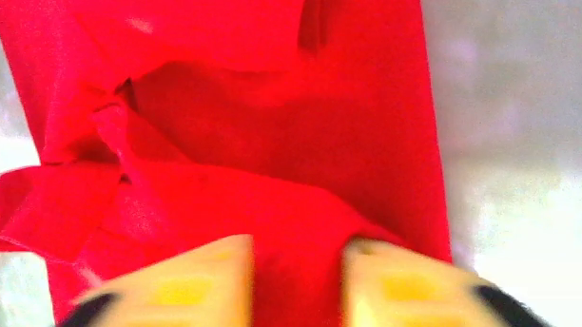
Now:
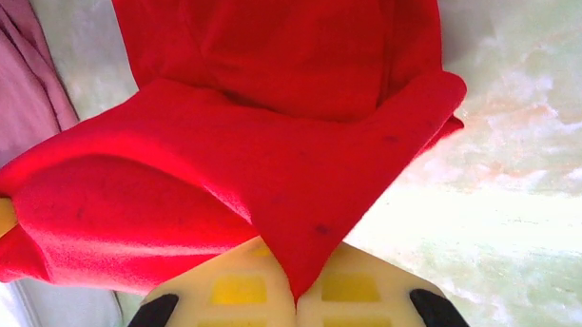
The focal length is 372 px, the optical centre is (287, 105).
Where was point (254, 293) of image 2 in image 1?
on the gripper
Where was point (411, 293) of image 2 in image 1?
on the gripper
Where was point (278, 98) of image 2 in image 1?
hidden
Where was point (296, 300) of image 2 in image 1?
on the gripper
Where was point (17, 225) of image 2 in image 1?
out of view
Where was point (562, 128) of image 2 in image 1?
out of view
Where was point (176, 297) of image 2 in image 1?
on the gripper
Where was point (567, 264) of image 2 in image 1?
out of view
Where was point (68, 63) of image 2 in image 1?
out of view
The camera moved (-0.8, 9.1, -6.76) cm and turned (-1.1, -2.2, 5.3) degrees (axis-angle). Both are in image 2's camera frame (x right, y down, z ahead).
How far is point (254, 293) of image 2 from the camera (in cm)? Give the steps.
Same point in image 1: it moves with the camera, so can't triangulate
Depth by eye ≈ 7.0 cm
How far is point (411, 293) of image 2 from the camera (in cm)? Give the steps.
Same point in image 1: it moves with the camera, so can't triangulate
Depth by eye ≈ 6.2 cm
